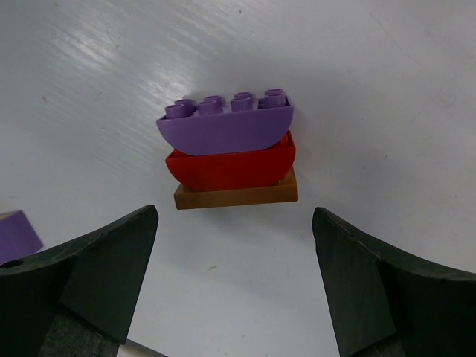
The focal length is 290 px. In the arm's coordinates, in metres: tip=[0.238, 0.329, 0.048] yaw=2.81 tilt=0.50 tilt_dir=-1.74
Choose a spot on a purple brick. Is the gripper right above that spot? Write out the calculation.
Purple brick: pixel (20, 242)
Going straight down, the gripper lands at: (234, 209)
Offset right in the image ≈ -0.153 m
Offset up in the image ≈ -0.042 m
Image right, in the arm's axes = (cos(yaw), sin(yaw)) = (cos(2.81), sin(2.81)) = (-0.946, 0.326)
Image up, in the arm's axes = (-sin(yaw), cos(yaw)) = (-0.326, -0.946)
Move = offset right · image right + offset up · image up = -0.153 · (-0.946, 0.326) + (-0.042) · (-0.326, -0.946) = (0.158, -0.010) m
New position = tip + move = (0.238, 0.329) + (0.158, -0.010) = (0.396, 0.319) m
Distance to move = √(0.158² + (-0.010)²) = 0.158 m
Lined up (within 0.02 m)? 0.158 ≥ 0.02, so no
